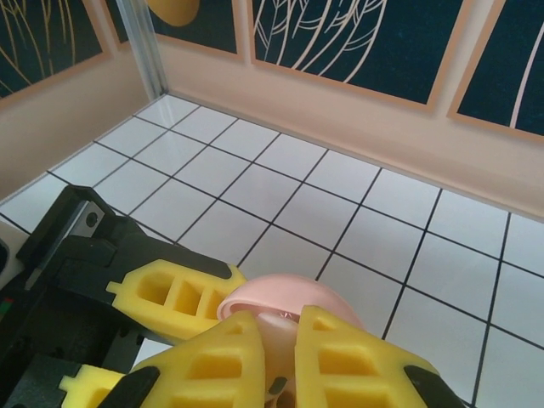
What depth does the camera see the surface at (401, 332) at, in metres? 0.386 m
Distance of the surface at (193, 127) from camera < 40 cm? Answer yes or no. No
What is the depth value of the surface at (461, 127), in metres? 0.491 m
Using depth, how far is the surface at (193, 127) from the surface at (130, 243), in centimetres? 58.7 cm
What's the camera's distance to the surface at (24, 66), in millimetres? 560 mm
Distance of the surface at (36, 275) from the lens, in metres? 0.115 m
